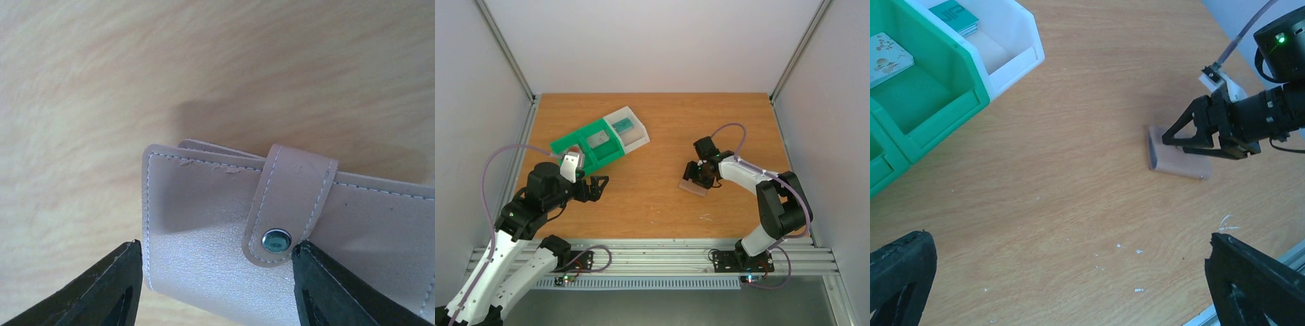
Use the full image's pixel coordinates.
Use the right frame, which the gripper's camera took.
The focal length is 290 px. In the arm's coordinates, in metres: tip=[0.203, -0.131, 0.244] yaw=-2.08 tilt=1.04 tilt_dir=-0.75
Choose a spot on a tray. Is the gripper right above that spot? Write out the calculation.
Tray: at (946, 96)
Spot straight below the gripper: (981, 294)
Gap right in the image ≈ -0.082 m
Gap up in the image ≈ 0.223 m
Image right, in the arm's axes = (cos(yaw), sin(yaw)) = (cos(-2.08), sin(-2.08)) = (-0.487, -0.873)
Image up, in the arm's axes = (-sin(yaw), cos(yaw)) = (0.873, -0.487)
Move = gap right * image right + gap up * image up = -0.082 * (-0.487, -0.873) + 0.223 * (0.873, -0.487) = (0.235, -0.037) m
New position = tip + move = (0.203, -0.131) + (0.235, -0.037) = (0.438, -0.168) m
Length of the move = sqrt(0.235^2 + (-0.037)^2) = 0.238 m
Lined up (within 0.02 m)? 0.238 >= 0.02, so no
